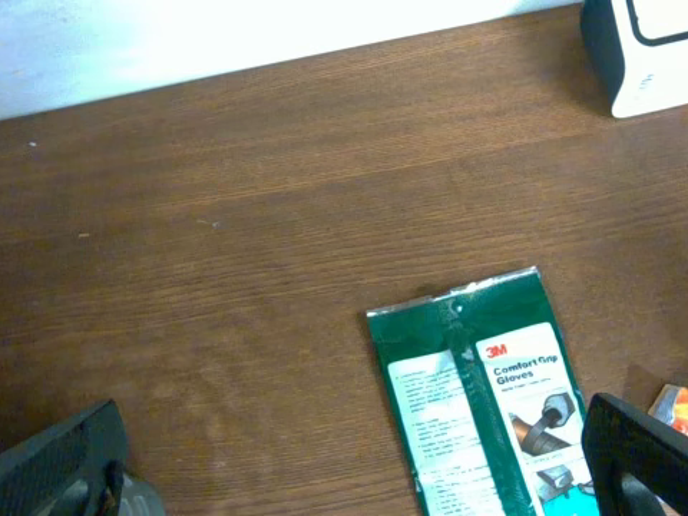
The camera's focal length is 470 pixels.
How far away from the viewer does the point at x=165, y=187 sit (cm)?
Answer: 45.2 cm
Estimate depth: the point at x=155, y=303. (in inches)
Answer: 16.3 in
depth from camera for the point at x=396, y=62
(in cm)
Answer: 46.5 cm
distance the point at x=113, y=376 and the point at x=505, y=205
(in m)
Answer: 0.365 m
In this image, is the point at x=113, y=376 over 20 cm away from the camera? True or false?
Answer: true
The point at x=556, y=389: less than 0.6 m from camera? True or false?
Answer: true
